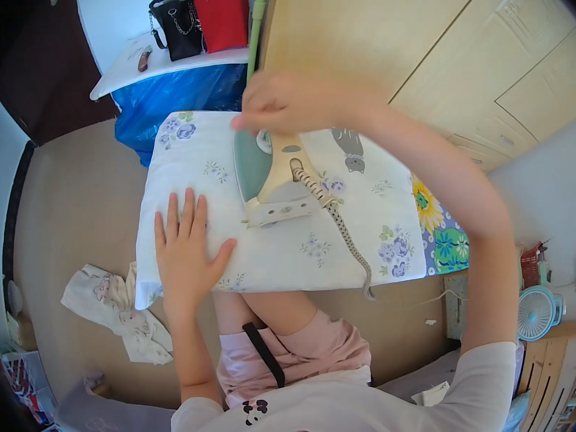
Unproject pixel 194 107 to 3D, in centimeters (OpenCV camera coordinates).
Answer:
(-27.6, -31.6, 54.9)

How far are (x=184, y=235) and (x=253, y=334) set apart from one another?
0.868ft

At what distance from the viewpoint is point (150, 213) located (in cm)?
29.4

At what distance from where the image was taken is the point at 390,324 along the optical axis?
2.673ft

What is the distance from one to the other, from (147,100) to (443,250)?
0.855m

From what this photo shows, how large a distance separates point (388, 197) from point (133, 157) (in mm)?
1251

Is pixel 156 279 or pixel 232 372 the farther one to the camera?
pixel 232 372

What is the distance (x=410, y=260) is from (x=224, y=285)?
319 mm

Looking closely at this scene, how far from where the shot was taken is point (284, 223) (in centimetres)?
33.2

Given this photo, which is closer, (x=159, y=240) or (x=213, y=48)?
(x=159, y=240)

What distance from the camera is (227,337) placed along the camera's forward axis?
0.420 meters

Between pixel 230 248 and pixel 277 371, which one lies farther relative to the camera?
pixel 277 371

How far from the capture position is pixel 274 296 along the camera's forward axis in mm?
404

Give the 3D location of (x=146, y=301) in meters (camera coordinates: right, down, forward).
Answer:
(-0.236, 0.138, 0.292)

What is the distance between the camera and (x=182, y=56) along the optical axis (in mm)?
433

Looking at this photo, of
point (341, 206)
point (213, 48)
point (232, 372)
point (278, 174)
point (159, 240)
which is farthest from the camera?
point (213, 48)

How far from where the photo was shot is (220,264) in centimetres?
28.7

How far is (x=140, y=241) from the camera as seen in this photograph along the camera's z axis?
28.2cm

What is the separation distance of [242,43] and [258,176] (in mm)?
443

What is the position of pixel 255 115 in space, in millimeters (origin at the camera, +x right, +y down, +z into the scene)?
(-32, -97, 197)

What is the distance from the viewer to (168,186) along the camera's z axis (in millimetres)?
309

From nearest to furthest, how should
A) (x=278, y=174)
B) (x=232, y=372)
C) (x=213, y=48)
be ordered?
(x=278, y=174) < (x=232, y=372) < (x=213, y=48)

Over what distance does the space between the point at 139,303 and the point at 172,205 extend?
0.589ft
